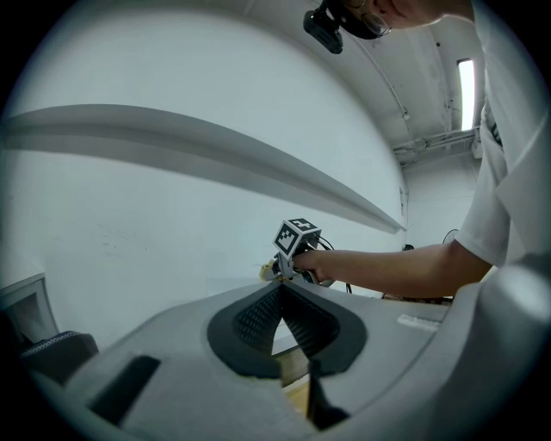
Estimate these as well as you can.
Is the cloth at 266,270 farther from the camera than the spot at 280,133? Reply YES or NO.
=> NO
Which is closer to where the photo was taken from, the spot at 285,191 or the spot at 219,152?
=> The spot at 219,152
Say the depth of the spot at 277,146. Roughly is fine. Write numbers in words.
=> Four hundred ninety-five millimetres
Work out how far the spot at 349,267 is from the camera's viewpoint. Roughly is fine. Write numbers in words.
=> Two hundred four millimetres
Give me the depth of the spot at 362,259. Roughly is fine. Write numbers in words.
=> One hundred ninety-six millimetres
